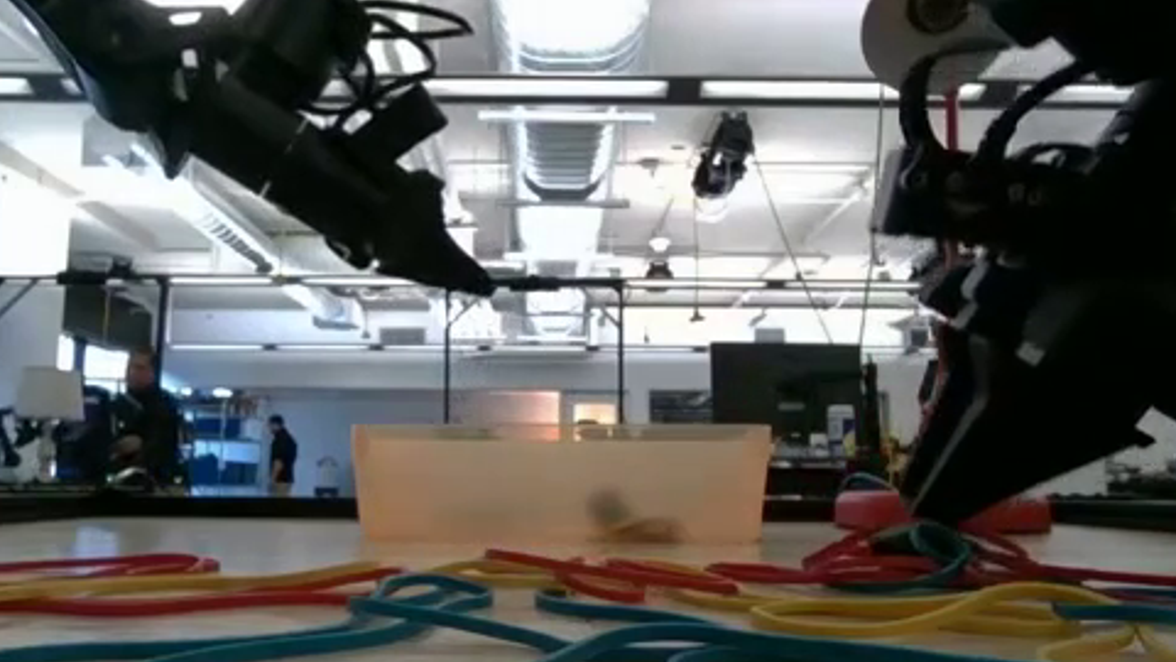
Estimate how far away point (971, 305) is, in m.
0.328
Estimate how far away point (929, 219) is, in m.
0.274
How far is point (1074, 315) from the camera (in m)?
0.213
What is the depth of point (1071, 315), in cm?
21.4
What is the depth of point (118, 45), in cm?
43.5
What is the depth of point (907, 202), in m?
0.276
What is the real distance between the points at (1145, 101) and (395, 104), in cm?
38.0
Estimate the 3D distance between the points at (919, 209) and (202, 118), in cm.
38.5
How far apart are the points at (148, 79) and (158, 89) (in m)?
0.008
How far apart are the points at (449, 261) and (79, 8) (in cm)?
24.4
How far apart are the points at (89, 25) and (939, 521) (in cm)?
48.2
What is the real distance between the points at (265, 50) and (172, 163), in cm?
8.8
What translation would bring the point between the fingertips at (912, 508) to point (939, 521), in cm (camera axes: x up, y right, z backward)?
-0.2, 0.2, 1.9
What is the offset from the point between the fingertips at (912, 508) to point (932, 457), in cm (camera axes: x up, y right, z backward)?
2.0, 1.2, -0.8
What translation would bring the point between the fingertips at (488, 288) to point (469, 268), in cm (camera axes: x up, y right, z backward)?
1.0, -1.2, 2.2
